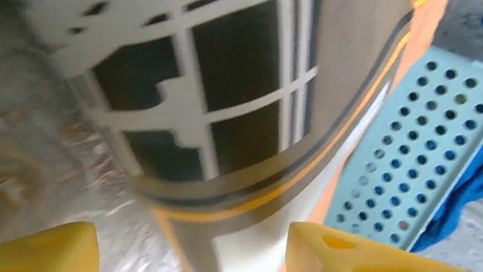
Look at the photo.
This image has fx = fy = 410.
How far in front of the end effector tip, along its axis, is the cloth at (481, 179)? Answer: around 23.2cm
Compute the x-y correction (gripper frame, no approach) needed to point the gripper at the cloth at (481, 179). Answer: right 26.5cm / down 16.0cm
